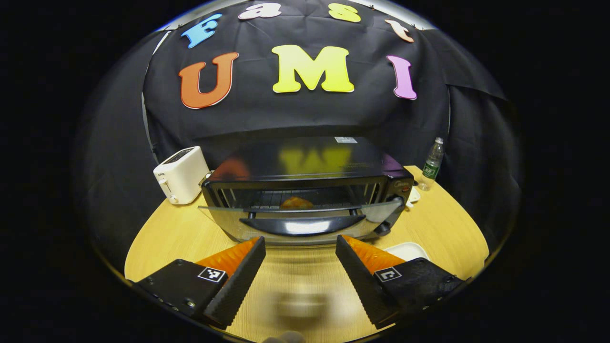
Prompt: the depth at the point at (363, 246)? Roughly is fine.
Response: About 0.11 meters.

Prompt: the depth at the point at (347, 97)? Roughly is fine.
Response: About 0.51 meters.

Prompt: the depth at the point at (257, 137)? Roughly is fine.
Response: About 0.55 meters.

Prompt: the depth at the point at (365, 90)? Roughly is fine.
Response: About 0.50 meters.

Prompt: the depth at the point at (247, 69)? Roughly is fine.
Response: About 0.42 meters.

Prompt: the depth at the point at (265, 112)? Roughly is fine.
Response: About 0.51 meters.

